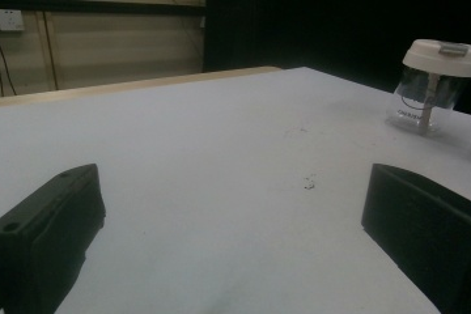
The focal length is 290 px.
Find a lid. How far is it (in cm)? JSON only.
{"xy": [436, 56], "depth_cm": 34.2}
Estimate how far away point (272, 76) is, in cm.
59.5
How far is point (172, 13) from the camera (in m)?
1.580
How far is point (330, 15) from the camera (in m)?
0.903
